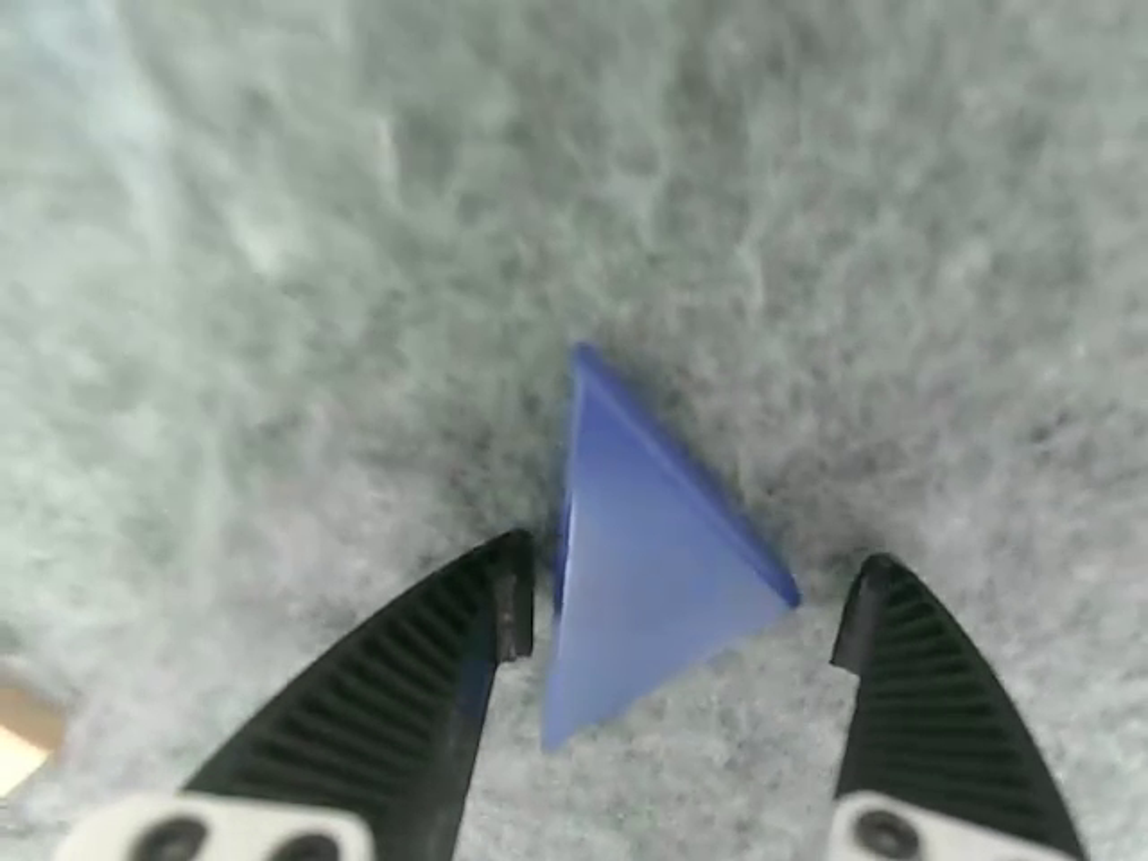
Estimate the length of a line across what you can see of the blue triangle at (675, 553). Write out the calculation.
True span ≈ 3.2 cm
Opposite edges: (556, 545), (780, 561)
Span in pixels = √((780 - 556)² + (561 - 545)²) = 225 px
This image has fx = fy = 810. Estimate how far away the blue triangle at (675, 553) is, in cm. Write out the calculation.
Distance from the camera = focal length · true span / span in pixels = 810 · 3.2 / 225 = 11.5 cm
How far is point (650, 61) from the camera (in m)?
0.087
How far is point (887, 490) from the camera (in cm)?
11.3
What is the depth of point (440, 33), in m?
0.086
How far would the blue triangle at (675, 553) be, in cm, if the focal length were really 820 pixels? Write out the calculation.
Distance from the camera = focal length · true span / span in pixels = 820 · 3.2 / 225 = 11.7 cm
